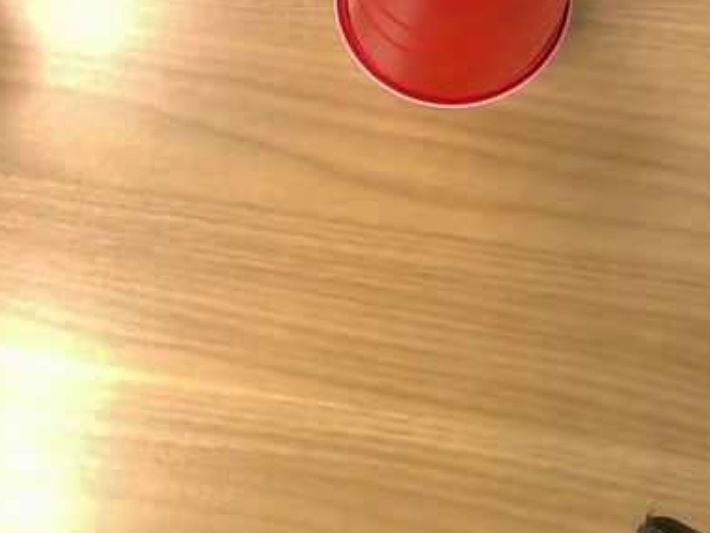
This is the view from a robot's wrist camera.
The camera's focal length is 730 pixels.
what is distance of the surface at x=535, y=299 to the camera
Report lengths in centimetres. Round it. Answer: 31 cm.
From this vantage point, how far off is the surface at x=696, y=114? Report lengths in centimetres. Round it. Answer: 31 cm.
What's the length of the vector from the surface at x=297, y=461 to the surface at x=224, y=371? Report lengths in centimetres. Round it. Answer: 5 cm.
